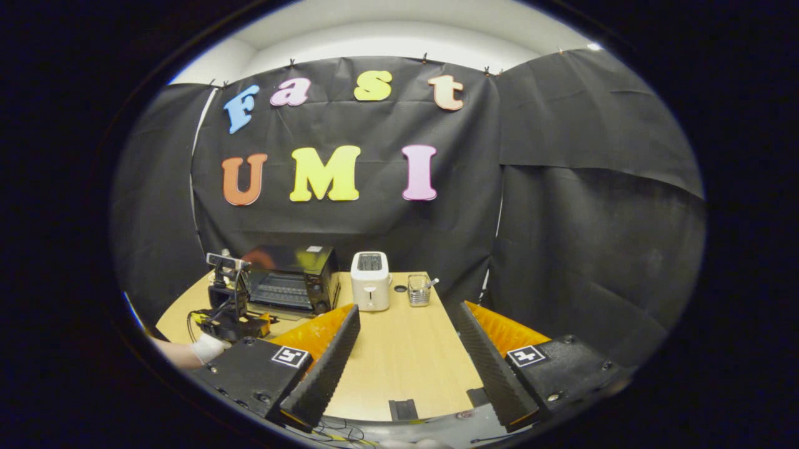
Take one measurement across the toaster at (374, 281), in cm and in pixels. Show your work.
True span ~ 12.7 cm
Endpoints: (351, 281), (391, 281)
Apparent span = 391 - 351 = 40 px
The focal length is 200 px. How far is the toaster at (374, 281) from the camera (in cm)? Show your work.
Distance from the camera = focal length * true span / apparent span = 200 * 12.7 / 40 = 63.5 cm
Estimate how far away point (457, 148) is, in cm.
90.4
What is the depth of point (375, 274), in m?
0.62
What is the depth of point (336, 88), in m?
0.78
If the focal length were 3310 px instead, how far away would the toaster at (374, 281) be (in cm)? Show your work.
Distance from the camera = focal length * true span / apparent span = 3310 * 12.7 / 40 = 1050.9 cm
